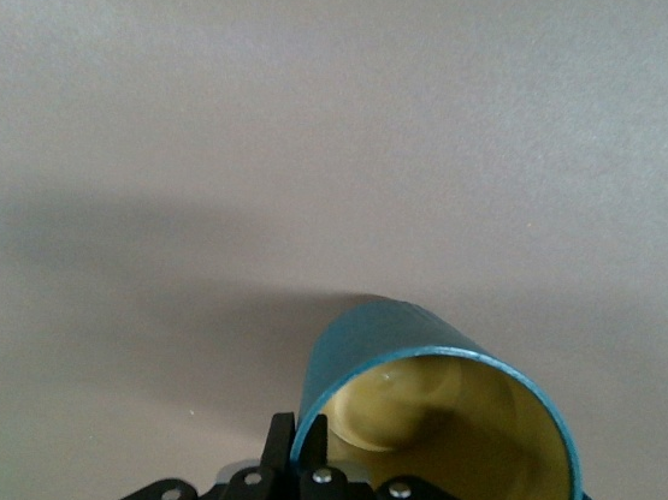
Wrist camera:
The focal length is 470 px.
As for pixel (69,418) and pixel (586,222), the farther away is pixel (69,418).
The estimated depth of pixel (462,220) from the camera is 8.8 inches.
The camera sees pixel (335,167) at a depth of 8.8 inches.
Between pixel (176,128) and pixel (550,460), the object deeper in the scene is pixel (176,128).
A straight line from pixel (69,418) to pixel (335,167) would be 8.2 inches long.
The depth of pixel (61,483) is 10.5 inches.
